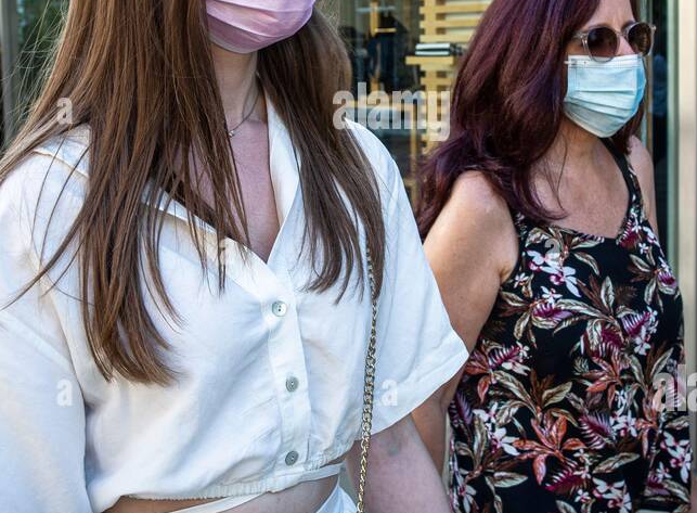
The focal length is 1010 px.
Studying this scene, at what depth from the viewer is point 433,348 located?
4.95 feet

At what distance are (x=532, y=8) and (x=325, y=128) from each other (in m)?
0.83

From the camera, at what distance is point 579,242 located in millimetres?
1971

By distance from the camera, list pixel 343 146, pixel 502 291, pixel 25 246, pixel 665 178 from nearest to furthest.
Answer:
pixel 25 246
pixel 343 146
pixel 502 291
pixel 665 178

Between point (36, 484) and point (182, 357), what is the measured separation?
20 centimetres

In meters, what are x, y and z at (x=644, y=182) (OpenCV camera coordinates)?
(0.68, -0.17, 2.28)

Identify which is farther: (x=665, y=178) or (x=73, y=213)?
(x=665, y=178)

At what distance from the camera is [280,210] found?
1.34m

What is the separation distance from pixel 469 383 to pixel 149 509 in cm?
87

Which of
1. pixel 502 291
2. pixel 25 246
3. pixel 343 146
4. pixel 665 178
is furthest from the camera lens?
pixel 665 178

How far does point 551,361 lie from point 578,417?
117mm

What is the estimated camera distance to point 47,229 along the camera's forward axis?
113cm

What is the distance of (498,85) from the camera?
2118mm

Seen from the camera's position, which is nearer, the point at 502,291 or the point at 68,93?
the point at 68,93

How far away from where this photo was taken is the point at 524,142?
205cm

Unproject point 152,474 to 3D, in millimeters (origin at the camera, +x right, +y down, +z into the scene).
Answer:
(-222, 245, 1182)

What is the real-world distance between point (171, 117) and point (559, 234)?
96 cm

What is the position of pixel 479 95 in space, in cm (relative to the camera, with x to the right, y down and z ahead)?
(28, -35, 214)

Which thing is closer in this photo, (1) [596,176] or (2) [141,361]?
(2) [141,361]

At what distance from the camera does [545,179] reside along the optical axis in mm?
2045

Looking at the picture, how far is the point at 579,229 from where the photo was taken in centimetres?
200

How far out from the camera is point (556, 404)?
6.27 ft

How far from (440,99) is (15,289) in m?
4.16
